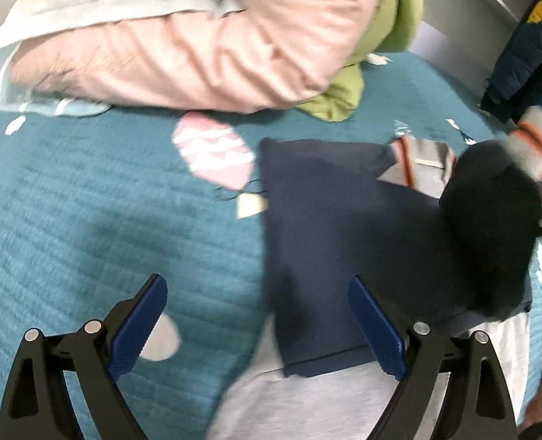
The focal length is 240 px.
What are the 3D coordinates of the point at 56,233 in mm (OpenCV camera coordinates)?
(-190, 14, 155)

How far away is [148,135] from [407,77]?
0.553 m

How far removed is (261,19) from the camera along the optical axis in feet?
0.508

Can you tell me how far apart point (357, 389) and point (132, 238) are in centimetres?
20.9

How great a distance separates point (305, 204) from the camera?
0.684 feet

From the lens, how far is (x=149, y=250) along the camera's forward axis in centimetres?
17.0

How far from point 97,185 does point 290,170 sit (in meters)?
0.184

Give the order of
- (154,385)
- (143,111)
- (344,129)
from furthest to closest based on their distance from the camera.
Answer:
(344,129) > (143,111) > (154,385)

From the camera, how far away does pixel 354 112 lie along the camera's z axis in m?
0.302

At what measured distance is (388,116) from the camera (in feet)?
1.052

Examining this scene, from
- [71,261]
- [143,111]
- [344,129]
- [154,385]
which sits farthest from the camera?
[344,129]

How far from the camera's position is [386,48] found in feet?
1.044

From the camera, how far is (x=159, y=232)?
0.179 m

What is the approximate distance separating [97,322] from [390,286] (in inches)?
7.70

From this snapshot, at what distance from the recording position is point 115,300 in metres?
0.147

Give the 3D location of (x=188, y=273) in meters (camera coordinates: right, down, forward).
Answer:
(-0.060, 0.040, 0.170)

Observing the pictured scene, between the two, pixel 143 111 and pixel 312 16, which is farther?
pixel 143 111

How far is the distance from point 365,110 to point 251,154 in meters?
0.201

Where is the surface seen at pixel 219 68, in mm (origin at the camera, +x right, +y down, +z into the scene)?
(-42, -128, 174)

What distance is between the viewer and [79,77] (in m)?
0.168

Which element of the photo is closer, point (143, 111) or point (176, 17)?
point (176, 17)

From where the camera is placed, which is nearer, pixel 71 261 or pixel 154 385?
pixel 154 385

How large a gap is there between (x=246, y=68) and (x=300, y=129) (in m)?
0.104
